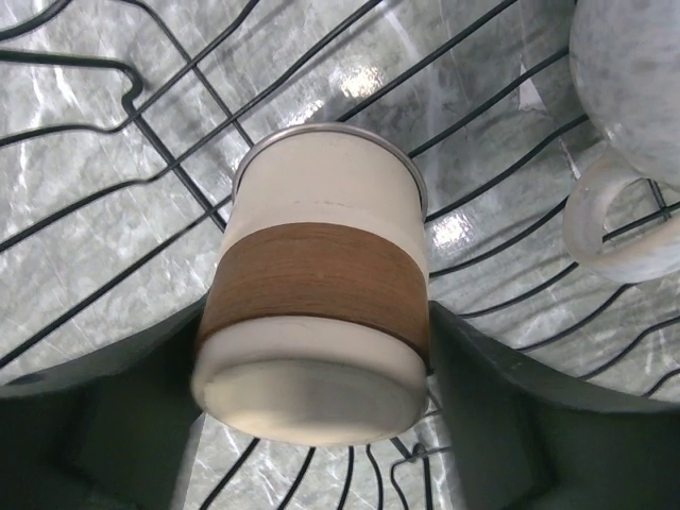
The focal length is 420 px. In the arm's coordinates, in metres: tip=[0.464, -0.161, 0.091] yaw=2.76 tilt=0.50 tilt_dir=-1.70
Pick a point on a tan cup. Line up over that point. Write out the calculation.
Tan cup: at (312, 342)
Going straight down, the gripper lands at: (322, 307)
Offset right in the picture ~ 0.008 m, ignoring height (the point only appears left of the landing spot because of the viewpoint)
Offset up in the picture ~ 0.023 m, ignoring height (the point only appears below the landing spot because of the viewpoint)
Picture right, in the arm's axes = (cos(yaw), sin(yaw)) = (cos(2.76), sin(2.76)) = (-0.928, 0.372)
Picture up, in the arm's axes = (-sin(yaw), cos(yaw)) = (-0.372, -0.928)
Move = offset right * picture right + offset up * picture up = 0.008 * (-0.928, 0.372) + 0.023 * (-0.372, -0.928) = (-0.016, -0.018) m
Goal = tip + move = (0.464, -0.161) + (-0.016, -0.018) = (0.448, -0.179) m
Length of the move = sqrt((-0.016)**2 + (-0.018)**2) = 0.024 m
Already lined up (within 0.02 m)? 0.024 >= 0.02, so no
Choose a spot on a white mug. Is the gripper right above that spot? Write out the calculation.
White mug: at (624, 43)
Going straight down, the gripper lands at: (322, 307)
Offset right in the picture ~ 0.074 m
Offset up in the picture ~ 0.084 m
Picture right, in the arm's axes = (cos(yaw), sin(yaw)) = (cos(2.76), sin(2.76)) = (-0.928, 0.372)
Picture up, in the arm's axes = (-sin(yaw), cos(yaw)) = (-0.372, -0.928)
Move = offset right * picture right + offset up * picture up = 0.074 * (-0.928, 0.372) + 0.084 * (-0.372, -0.928) = (-0.100, -0.050) m
Goal = tip + move = (0.464, -0.161) + (-0.100, -0.050) = (0.364, -0.211) m
Length of the move = sqrt((-0.100)**2 + (-0.050)**2) = 0.112 m
Lined up (within 0.02 m)? 0.112 >= 0.02, so no
